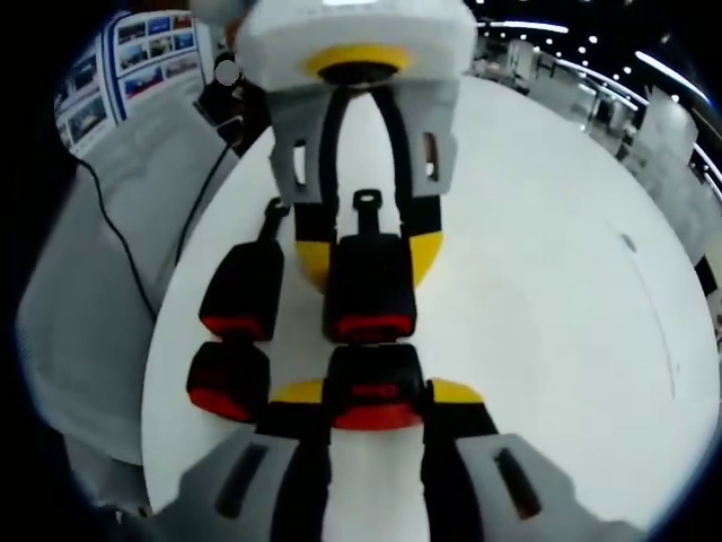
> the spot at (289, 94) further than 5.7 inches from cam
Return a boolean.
false
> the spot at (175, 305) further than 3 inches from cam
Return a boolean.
true
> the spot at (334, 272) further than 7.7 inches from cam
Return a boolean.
false
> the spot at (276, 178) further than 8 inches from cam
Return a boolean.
false
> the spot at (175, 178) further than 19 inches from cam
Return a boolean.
false
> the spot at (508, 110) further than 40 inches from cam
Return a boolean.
false
